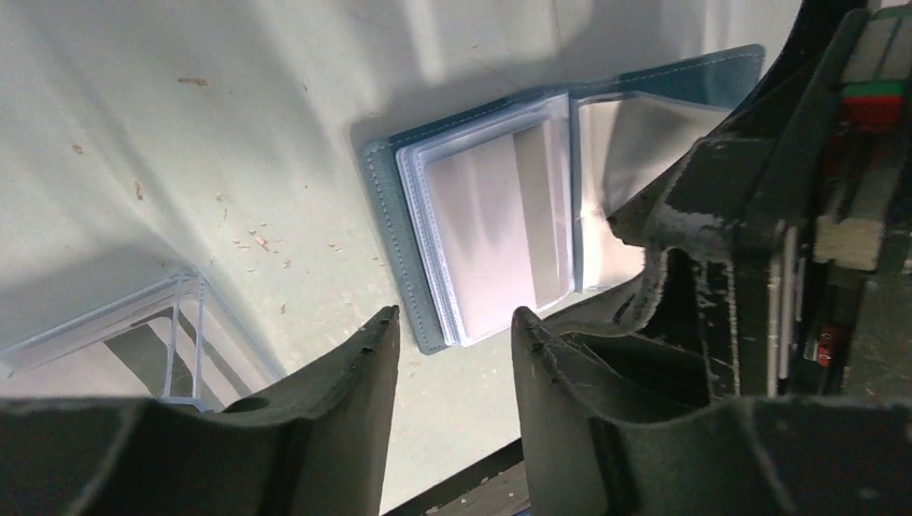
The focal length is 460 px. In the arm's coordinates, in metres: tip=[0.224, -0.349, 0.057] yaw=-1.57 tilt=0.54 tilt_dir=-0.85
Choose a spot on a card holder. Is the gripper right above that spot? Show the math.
Card holder: pixel (476, 180)
Going straight down, the gripper lands at: (410, 258)
Error right in the picture ≈ 0.023 m
Error up in the picture ≈ 0.032 m
Picture right, in the arm's axes = (cos(yaw), sin(yaw)) = (cos(-1.57), sin(-1.57)) = (0.001, -1.000)
Picture up, in the arm's axes = (-sin(yaw), cos(yaw)) = (1.000, 0.001)
Move = error right × picture right + error up × picture up = 0.023 × (0.001, -1.000) + 0.032 × (1.000, 0.001) = (0.032, -0.023) m
Target = tip + move = (0.224, -0.349) + (0.032, -0.023) = (0.256, -0.372) m
Length of the move = √(0.032² + (-0.023)²) = 0.039 m
Lined up (within 0.02 m)? 0.039 ≥ 0.02, so no
